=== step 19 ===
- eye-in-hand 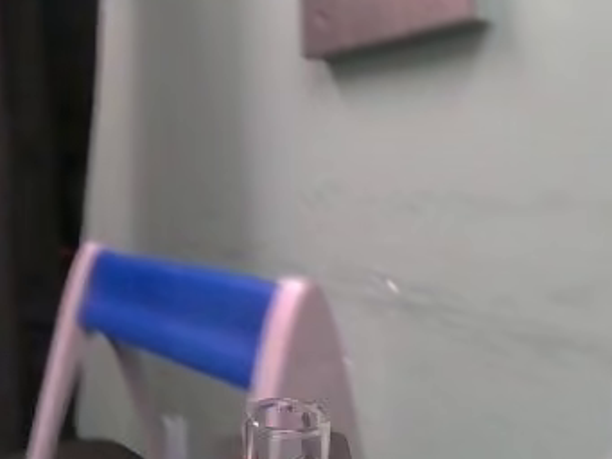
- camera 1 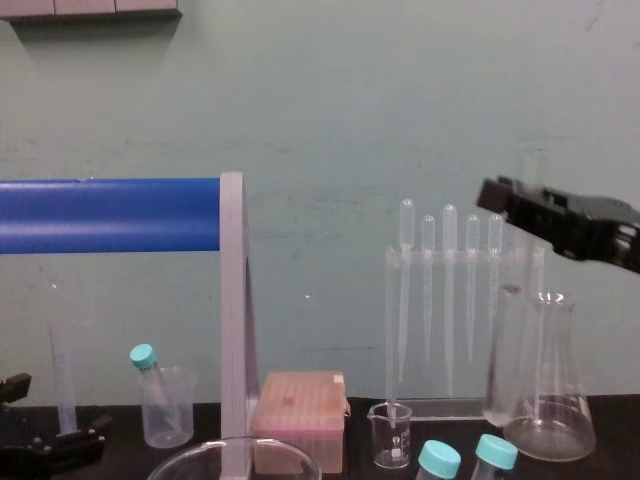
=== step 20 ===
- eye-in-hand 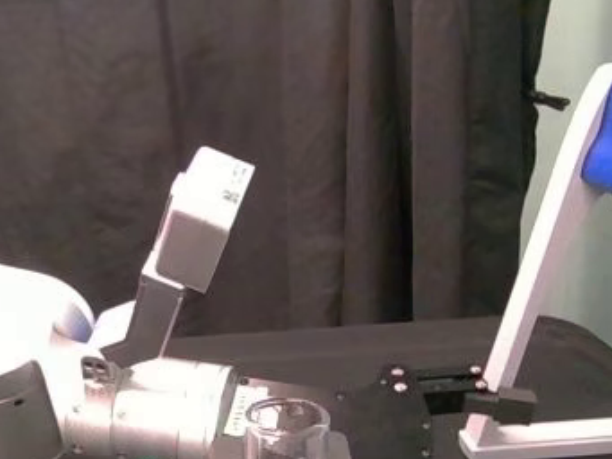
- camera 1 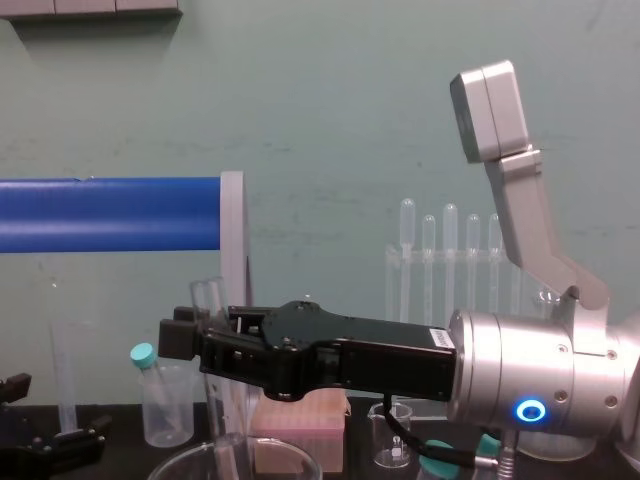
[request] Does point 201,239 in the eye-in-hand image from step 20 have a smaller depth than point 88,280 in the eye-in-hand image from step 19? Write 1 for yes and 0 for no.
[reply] 1
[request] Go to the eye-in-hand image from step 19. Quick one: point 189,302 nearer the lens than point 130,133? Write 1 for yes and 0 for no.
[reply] 1
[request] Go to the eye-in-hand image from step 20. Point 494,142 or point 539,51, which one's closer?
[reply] Point 494,142.
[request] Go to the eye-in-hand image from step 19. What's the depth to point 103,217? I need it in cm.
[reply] 148.1 centimeters.
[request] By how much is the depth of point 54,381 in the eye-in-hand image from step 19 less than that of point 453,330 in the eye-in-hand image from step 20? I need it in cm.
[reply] 11.4 centimeters.
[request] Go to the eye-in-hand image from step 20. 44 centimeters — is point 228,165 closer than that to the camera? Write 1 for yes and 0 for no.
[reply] 1
